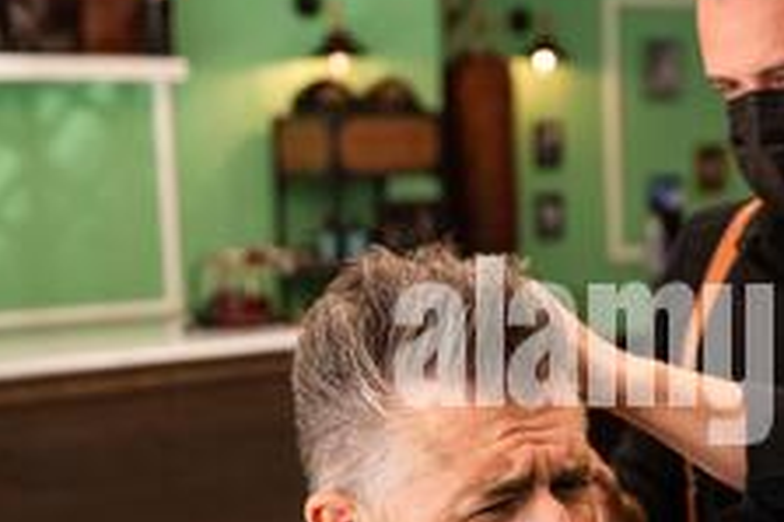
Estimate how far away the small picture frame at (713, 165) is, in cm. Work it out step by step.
Opposite edges: (710, 142), (710, 194)
True size ≈ 22.4 cm
Apparent size = 194 - 142 = 52 px
Focal length ≈ 1510 px
Distance from the camera = focal length · true size / apparent size = 1510 · 22.4 / 52 = 650.5 cm
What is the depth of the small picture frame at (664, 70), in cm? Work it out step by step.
Opposite edges: (661, 36), (661, 103)
True size ≈ 27.9 cm
Apparent size = 103 - 36 = 67 px
Distance from the camera = focal length · true size / apparent size = 1510 · 27.9 / 67 = 628.8 cm
